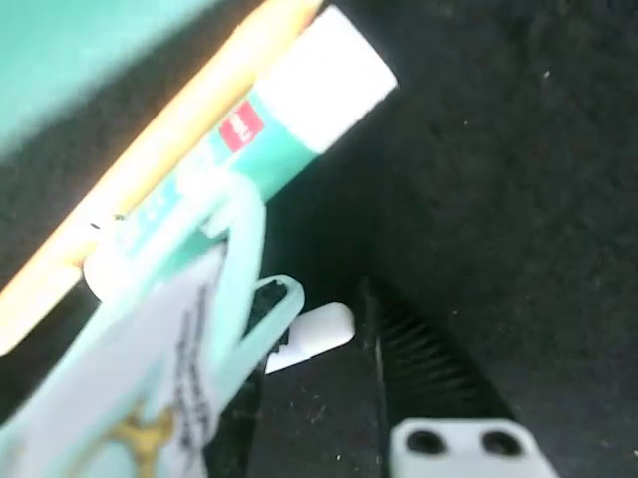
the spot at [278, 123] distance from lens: 9.3 cm
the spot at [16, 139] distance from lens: 11.4 cm
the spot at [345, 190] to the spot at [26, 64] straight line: 8.1 cm
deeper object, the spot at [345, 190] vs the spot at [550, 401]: The spot at [550, 401]
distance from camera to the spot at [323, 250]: 12.0 cm
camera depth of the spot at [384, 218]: 11.5 cm
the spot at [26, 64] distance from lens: 10.6 cm
